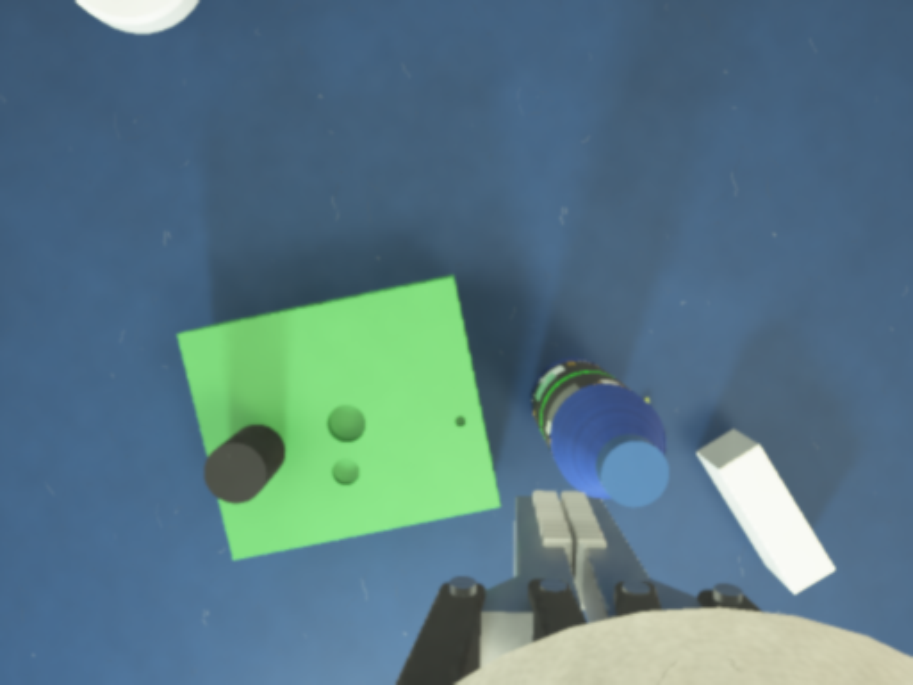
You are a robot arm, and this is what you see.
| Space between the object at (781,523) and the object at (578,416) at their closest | 6 cm |
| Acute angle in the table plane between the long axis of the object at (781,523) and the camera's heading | 32° |
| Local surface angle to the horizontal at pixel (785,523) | 0° |
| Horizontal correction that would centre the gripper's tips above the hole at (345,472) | 11 cm |
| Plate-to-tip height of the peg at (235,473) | 5 cm |
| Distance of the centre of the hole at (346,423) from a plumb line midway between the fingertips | 10 cm |
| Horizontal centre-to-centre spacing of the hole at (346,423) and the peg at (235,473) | 6 cm |
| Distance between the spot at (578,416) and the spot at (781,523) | 19 cm |
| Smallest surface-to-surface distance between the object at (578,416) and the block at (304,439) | 3 cm |
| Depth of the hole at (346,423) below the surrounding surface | 1 cm |
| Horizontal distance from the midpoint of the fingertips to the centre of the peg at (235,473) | 15 cm |
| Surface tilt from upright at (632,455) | 90° |
